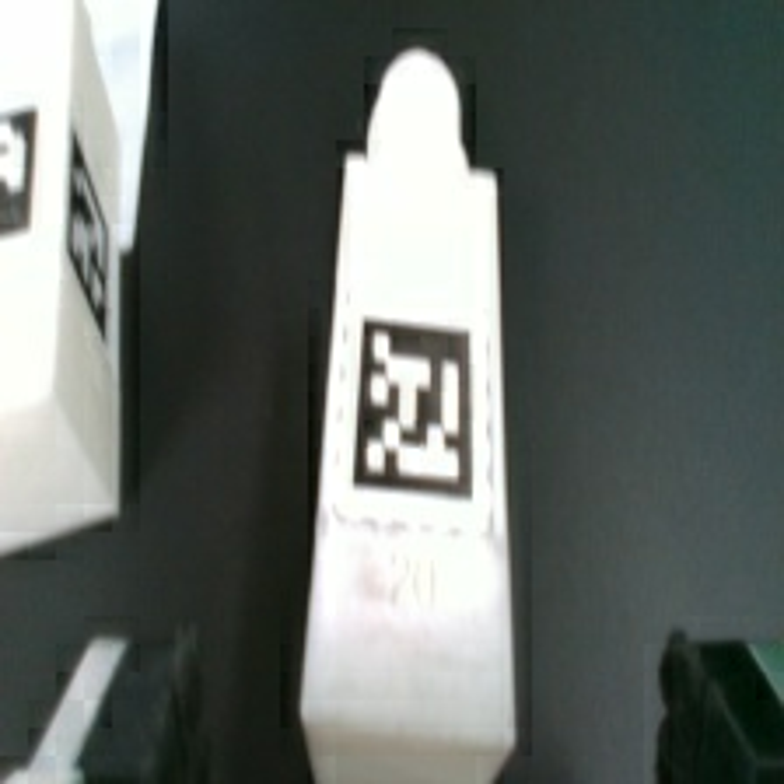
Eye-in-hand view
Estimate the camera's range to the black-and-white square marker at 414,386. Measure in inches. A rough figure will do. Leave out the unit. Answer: 4
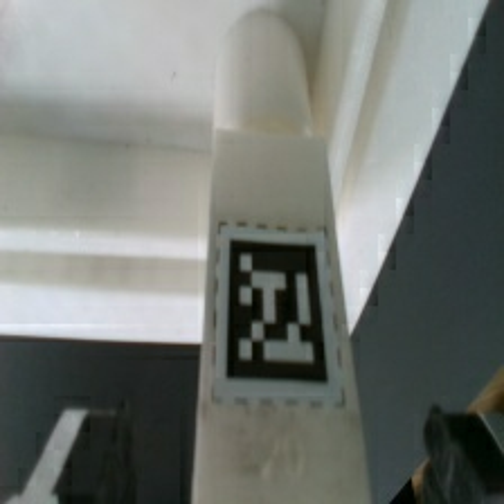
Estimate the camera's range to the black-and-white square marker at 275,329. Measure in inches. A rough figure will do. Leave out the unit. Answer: 3
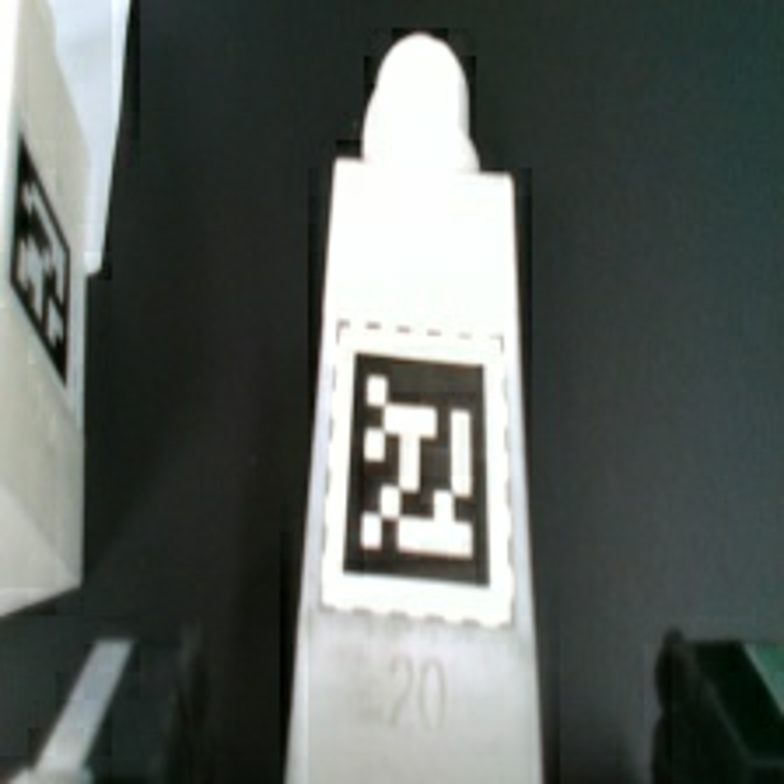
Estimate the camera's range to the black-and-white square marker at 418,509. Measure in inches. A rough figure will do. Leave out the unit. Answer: 3
